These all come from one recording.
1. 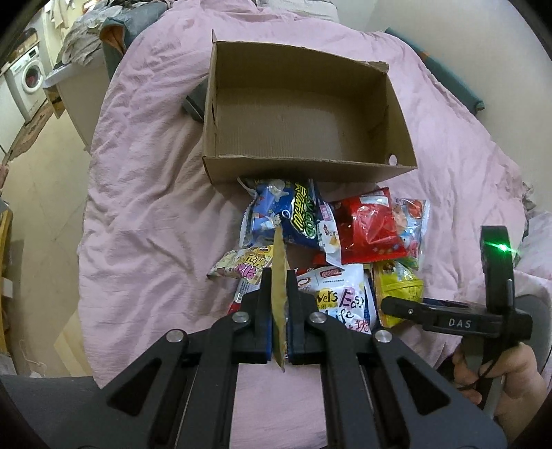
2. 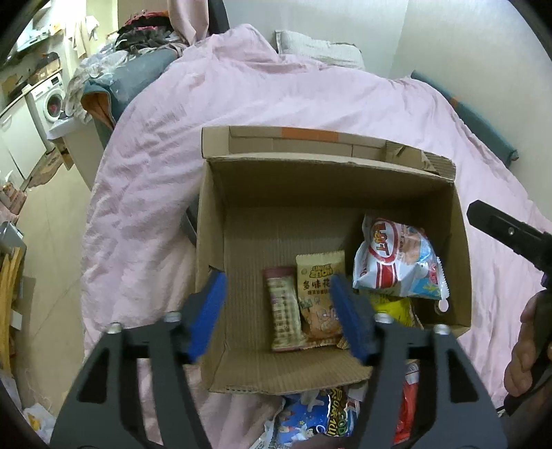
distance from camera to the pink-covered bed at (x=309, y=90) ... 63.7 centimetres
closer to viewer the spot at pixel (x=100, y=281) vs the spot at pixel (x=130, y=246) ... The spot at pixel (x=100, y=281)
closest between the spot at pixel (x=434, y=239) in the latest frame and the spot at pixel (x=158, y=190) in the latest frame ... The spot at pixel (x=434, y=239) in the latest frame
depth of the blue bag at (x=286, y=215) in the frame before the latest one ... 20.9 centimetres
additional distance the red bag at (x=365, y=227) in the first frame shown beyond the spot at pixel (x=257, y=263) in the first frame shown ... 3.8 centimetres
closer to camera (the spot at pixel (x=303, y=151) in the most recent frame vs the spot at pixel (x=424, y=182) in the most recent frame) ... The spot at pixel (x=424, y=182) in the most recent frame
